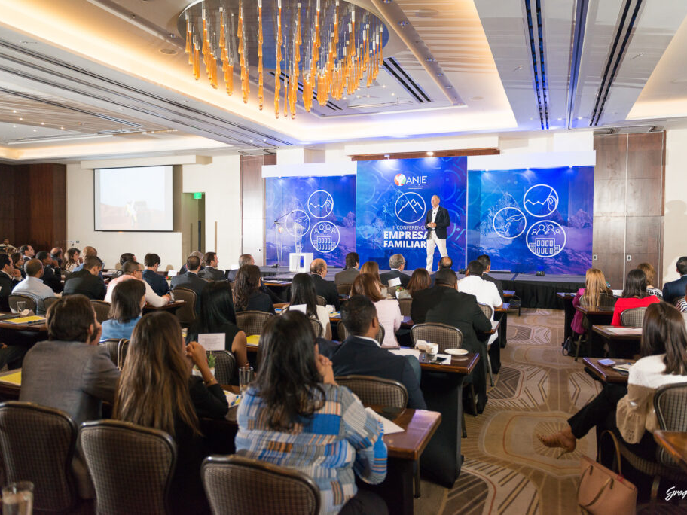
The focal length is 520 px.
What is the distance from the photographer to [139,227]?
55.6 feet

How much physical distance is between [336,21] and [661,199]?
8.63m

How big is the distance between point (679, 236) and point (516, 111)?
4.82 m

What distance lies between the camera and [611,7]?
201 inches

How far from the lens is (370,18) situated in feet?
19.5

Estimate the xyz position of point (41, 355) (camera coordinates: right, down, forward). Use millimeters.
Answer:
(-1410, 458, 2464)

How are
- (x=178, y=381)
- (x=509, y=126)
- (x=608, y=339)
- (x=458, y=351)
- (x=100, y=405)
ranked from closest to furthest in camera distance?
(x=178, y=381) → (x=100, y=405) → (x=458, y=351) → (x=608, y=339) → (x=509, y=126)

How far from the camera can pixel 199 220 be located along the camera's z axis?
656 inches

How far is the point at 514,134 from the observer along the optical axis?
12034mm

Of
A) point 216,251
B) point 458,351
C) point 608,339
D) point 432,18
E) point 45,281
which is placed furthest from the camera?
point 216,251

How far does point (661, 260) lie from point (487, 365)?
775 cm

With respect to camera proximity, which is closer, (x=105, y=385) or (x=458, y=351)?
(x=105, y=385)

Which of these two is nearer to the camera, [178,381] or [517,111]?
[178,381]

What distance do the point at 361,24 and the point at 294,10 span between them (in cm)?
92

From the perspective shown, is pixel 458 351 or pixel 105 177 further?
pixel 105 177

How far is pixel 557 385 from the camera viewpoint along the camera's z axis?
5.48 m

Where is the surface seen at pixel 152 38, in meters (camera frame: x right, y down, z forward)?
(-2.59, -2.97, 7.14)

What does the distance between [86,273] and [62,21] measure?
10.5 feet

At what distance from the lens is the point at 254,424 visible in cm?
184

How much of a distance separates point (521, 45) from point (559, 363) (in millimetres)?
3872

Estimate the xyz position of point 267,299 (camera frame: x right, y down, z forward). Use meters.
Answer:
(-0.70, 0.39, 4.84)

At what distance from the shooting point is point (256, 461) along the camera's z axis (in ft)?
5.37

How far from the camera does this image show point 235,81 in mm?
8995
